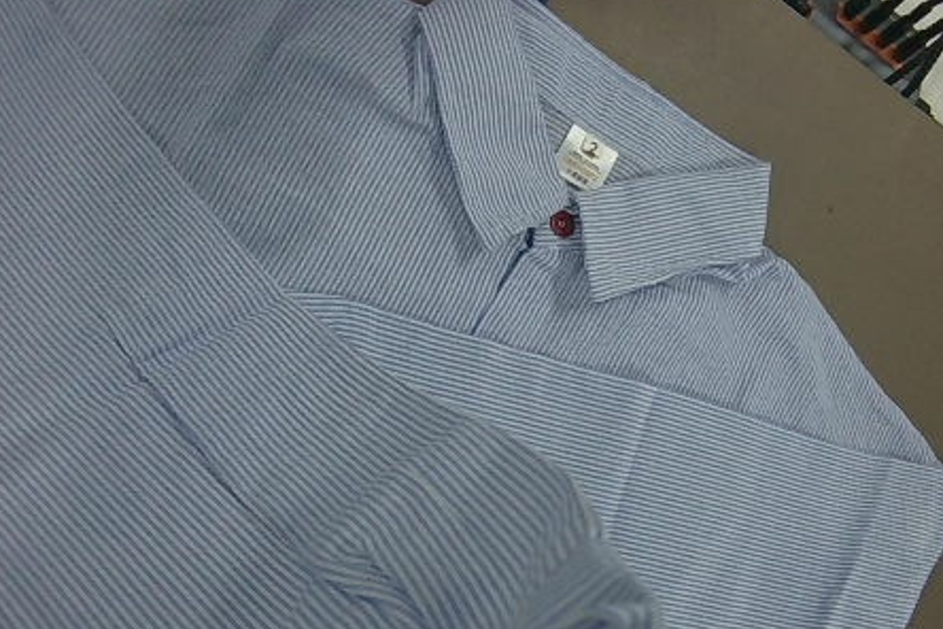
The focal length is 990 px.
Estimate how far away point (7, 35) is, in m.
0.36
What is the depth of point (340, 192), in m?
0.41
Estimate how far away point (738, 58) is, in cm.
48.9
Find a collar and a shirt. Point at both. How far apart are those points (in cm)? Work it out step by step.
Collar: at (680, 207), depth: about 46.3 cm
Shirt: at (221, 604), depth: about 30.9 cm
Offset in the image plane: about 22.1 cm
Depth offset = 46.3 - 30.9 = 15.4 cm
Total distance = sqrt(offset in the image plane^2 + depth offset^2) = sqrt(22.1^2 + 15.4^2) = 26.9 cm
